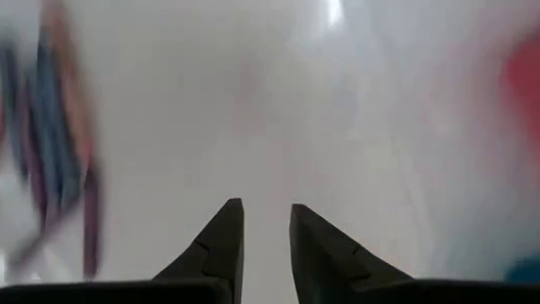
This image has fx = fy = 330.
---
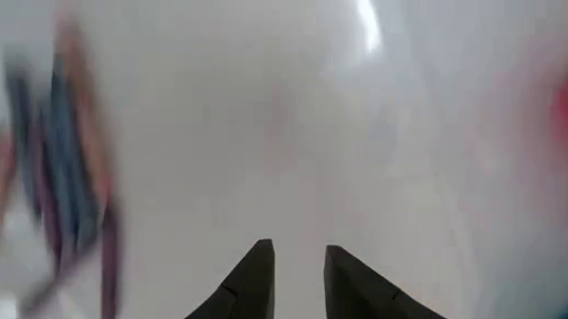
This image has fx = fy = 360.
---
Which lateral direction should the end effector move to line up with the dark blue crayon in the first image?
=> left
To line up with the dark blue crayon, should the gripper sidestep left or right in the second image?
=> left
